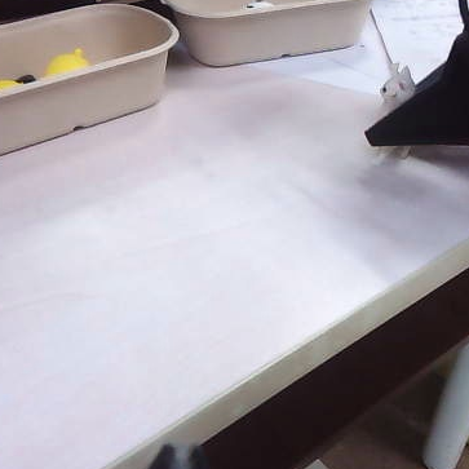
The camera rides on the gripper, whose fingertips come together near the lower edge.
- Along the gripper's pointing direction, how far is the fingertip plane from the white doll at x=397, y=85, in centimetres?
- 28.0cm more.
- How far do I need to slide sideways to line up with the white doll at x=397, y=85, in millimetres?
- Around 98mm to the right.
